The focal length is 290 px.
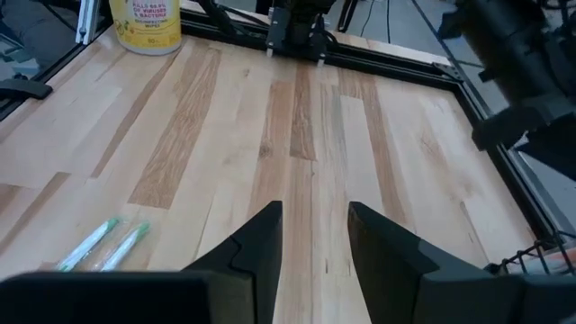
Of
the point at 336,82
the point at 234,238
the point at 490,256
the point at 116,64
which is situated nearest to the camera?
the point at 234,238

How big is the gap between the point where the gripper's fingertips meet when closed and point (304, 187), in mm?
277

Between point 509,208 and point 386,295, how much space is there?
1.573 ft

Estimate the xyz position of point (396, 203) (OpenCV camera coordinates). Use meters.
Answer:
(0.148, 0.057, 0.400)

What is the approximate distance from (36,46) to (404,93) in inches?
41.84

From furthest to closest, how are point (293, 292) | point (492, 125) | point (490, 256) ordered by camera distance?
point (490, 256) → point (293, 292) → point (492, 125)

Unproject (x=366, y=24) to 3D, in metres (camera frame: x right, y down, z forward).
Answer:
(0.839, -1.475, 3.115)

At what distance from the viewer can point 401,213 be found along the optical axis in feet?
1.277

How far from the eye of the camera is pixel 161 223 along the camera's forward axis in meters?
0.314

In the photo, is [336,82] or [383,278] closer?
[383,278]

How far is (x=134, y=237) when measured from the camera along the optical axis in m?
0.296

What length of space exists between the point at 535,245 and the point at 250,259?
0.354m

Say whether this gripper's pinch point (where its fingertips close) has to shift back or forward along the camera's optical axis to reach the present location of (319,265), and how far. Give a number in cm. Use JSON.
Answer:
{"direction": "forward", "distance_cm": 20.8}

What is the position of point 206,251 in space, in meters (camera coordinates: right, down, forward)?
(-0.085, 0.093, 0.304)

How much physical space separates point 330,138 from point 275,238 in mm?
394

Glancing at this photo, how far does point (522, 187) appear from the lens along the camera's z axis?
451mm

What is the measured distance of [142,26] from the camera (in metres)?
0.473

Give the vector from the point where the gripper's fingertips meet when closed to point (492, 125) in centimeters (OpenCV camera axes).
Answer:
(14.3, -4.6, 10.9)

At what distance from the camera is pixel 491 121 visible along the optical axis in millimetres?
220

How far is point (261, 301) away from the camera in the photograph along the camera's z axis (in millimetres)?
67

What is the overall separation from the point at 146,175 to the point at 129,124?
95mm

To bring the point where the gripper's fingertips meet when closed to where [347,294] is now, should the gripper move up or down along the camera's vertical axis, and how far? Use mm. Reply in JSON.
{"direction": "down", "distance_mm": 119}

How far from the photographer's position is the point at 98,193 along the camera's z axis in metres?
0.322

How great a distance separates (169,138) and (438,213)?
384 millimetres

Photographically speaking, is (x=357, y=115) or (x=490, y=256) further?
(x=357, y=115)

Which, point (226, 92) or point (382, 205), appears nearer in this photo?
point (382, 205)

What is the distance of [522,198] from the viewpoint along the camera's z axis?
0.443 metres
